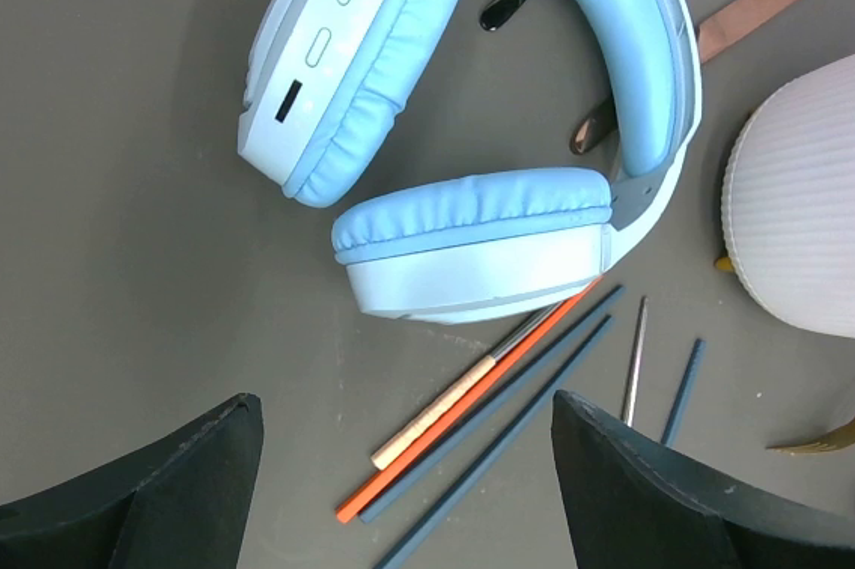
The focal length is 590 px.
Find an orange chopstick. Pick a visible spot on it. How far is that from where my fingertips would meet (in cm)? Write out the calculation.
Where the fingertips would meet: at (404, 406), depth: about 14.9 cm
Orange chopstick: at (378, 483), depth: about 29.2 cm
Ahead = object depth - fingertip depth = 29.2 - 14.9 = 14.3 cm
Right of the fingertips: about -1.2 cm
Down from the fingertips: about 5.7 cm
Straight-line distance = sqrt(ahead^2 + right^2 + down^2) = sqrt(14.3^2 + (-1.2)^2 + 5.7^2) = 15.4 cm
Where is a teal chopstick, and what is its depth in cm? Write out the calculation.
Location: (471, 423)
Edges: (361, 520), (623, 288)
Apparent span = sqrt((623 - 361)^2 + (520 - 288)^2) = 350 px
Actual span: about 18.7 cm
Distance = focal length * actual span / apparent span = 590 * 18.7 / 350 = 31.5 cm
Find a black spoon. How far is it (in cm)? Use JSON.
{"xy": [499, 12], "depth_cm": 29.0}
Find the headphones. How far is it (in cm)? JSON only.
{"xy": [508, 243], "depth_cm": 20.6}
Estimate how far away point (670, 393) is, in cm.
34.1
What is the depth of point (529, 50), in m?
0.30
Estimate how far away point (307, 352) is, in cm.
28.2
